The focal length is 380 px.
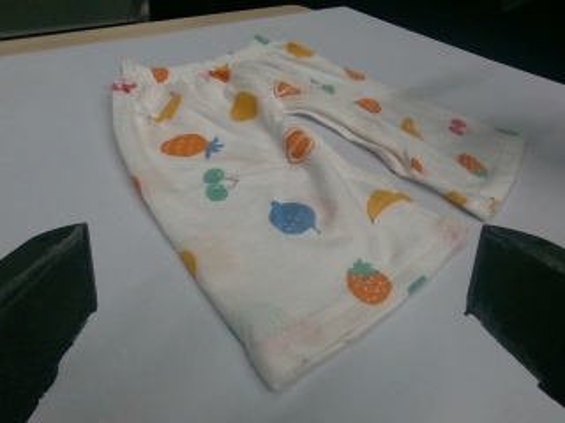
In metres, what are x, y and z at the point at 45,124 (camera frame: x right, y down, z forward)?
(-0.171, -0.063, 0.261)

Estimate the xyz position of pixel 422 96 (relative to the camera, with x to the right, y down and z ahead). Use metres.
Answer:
(0.146, -0.122, 0.416)

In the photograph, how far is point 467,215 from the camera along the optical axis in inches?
10.59

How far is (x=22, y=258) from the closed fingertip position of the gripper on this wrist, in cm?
6.7

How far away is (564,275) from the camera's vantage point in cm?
6.7

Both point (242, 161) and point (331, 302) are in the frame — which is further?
point (242, 161)

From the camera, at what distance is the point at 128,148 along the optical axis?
0.25 m

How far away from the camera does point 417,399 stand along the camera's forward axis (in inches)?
6.53

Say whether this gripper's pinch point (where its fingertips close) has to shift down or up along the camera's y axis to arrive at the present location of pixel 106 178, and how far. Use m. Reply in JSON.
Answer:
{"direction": "up", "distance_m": 0.028}

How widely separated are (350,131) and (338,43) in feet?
0.79

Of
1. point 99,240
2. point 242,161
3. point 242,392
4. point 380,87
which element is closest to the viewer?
point 242,392

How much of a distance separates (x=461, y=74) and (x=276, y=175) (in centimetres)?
34.5

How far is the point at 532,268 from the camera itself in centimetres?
7.2

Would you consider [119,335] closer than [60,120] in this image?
Yes

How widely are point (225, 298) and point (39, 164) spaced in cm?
15.2

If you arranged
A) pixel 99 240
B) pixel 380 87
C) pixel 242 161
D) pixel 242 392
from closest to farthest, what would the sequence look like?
pixel 242 392
pixel 99 240
pixel 242 161
pixel 380 87

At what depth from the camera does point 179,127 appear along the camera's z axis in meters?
0.28

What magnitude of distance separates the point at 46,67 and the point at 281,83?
0.21m

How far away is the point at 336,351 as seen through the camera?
0.17 m

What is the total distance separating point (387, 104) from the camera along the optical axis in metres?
0.38

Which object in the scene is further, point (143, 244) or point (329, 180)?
point (329, 180)

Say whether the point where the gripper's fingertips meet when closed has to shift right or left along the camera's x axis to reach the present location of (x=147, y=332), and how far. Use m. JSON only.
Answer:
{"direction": "left", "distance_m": 0.058}

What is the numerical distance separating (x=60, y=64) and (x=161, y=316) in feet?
0.94

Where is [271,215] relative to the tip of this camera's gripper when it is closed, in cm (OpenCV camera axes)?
(-0.6, -0.5, 11.6)

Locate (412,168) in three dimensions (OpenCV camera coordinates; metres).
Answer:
(0.094, -0.032, 0.290)

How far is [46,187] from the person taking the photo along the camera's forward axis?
0.704 ft

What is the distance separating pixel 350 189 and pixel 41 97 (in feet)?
0.81
